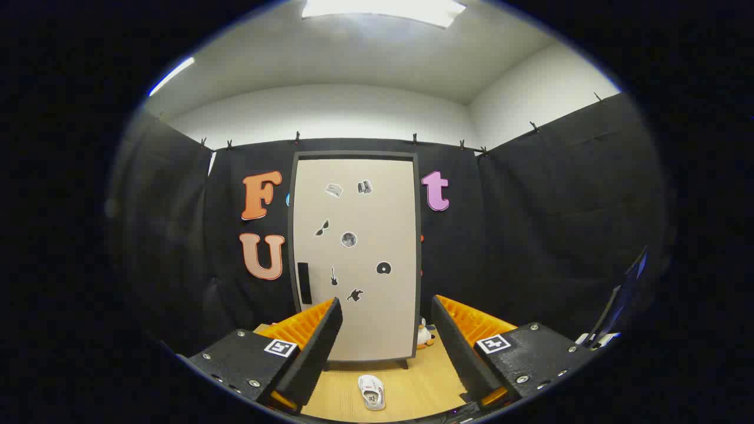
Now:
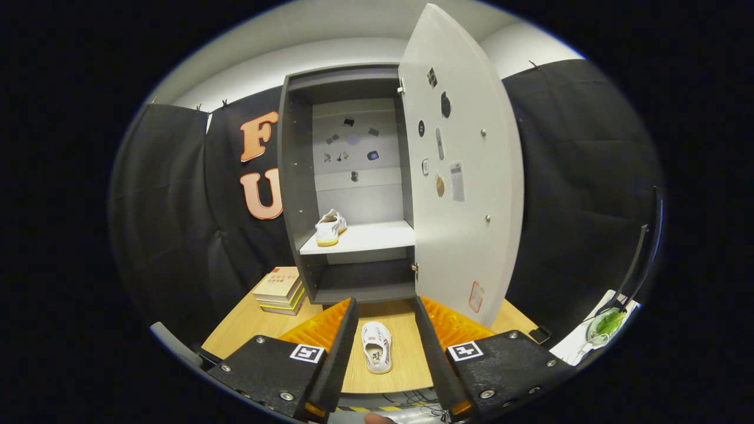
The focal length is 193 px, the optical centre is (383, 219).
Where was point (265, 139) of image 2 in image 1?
[267, 201]
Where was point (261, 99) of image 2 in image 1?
[265, 152]
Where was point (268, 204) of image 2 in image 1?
[267, 266]
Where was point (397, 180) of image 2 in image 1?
hidden
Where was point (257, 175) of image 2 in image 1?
[257, 237]
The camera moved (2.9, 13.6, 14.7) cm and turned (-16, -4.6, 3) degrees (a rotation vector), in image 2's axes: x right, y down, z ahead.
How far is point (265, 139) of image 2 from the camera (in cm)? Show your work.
In image 1: (267, 201)
Lens distortion: too large to triangulate
Depth ≈ 79.5 cm
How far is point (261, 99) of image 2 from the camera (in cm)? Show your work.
In image 1: (265, 152)
Lens distortion: too large to triangulate
Depth ≈ 74.7 cm
